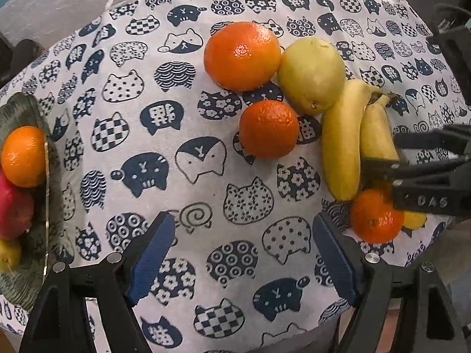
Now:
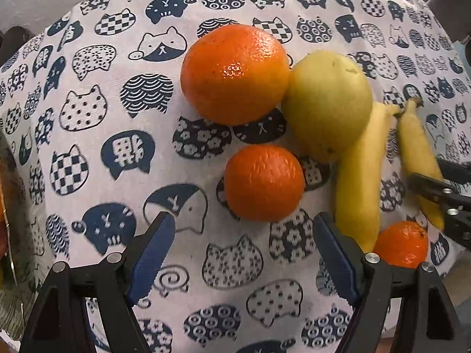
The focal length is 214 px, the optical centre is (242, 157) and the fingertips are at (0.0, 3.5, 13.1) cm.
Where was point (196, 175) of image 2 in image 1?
[217, 130]
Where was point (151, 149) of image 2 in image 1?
[181, 113]
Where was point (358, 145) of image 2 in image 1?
[338, 107]
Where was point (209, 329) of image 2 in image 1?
[229, 266]
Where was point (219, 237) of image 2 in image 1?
[236, 177]
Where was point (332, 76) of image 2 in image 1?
[311, 51]
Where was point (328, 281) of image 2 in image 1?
[331, 219]
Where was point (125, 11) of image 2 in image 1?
[150, 17]
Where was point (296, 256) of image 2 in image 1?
[300, 195]
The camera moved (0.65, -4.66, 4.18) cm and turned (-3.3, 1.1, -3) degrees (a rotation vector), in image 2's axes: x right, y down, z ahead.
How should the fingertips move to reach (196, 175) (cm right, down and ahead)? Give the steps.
Same point in image 1: (217, 130)
Lens distortion: small
Without the rotation = (217, 130) rotated by (3.3, -1.1, 3) degrees = (214, 116)
Parallax in y = 116 - 175 = -59 px
Pixels from centre = 116 - 157 = -41 px
Depth = (focal length * move down - pixels from centre * move ahead) / parallax = (214 * (-4.66) - (-41) * 4.18) / (-59) = (-997.24 - (-171.38)) / (-59) = -825.86 / (-59) = 14.0 cm
Right of the camera = (x - centre x) * depth / focal length = (196 - 242) * 14.0 / 214 = -3.0 cm
Down from the camera = (y - centre y) * depth / focal length = (175 - 157) * 14.0 / 214 = 1.2 cm
Offset = (right, down, depth) - fingertips = (-3.0, 1.2, 14.0) - (0.0, 3.5, 13.1) = (-3.0, -2.3, 0.9) cm
Between the fingers? no
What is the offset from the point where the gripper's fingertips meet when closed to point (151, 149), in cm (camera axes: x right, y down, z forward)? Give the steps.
Same point in image 1: (181, 113)
Lens distortion: small
Without the rotation = (181, 113) rotated by (3.3, -1.1, 3) degrees = (178, 96)
Parallax in y = 96 - 149 = -53 px
Pixels from centre = 96 - 157 = -61 px
Depth = (focal length * move down - pixels from centre * move ahead) / parallax = (214 * (-4.66) - (-61) * 4.18) / (-53) = (-997.24 - (-254.98)) / (-53) = -742.26 / (-53) = 14.0 cm
Right of the camera: about -6.4 cm
Down from the camera: about -0.6 cm
Offset = (right, down, depth) - fingertips = (-6.4, -0.6, 14.0) - (0.0, 3.5, 13.1) = (-6.4, -4.1, 0.9) cm
Between the fingers? no
